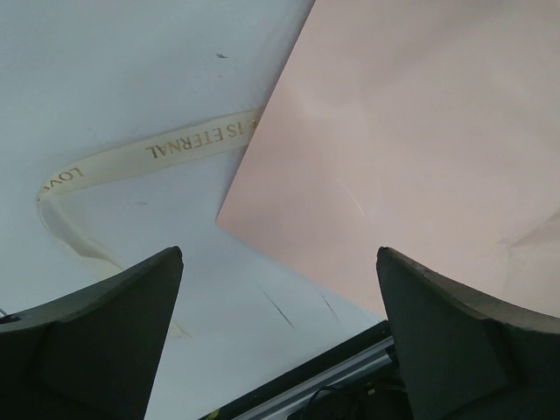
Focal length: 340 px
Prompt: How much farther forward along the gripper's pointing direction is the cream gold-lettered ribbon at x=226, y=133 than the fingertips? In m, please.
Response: 0.123 metres in the pointing direction.

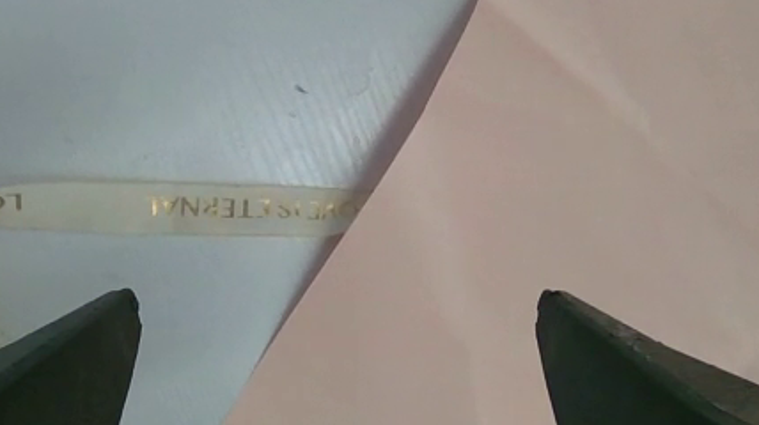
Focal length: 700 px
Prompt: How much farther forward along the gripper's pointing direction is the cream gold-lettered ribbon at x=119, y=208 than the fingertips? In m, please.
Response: 0.129 metres in the pointing direction.

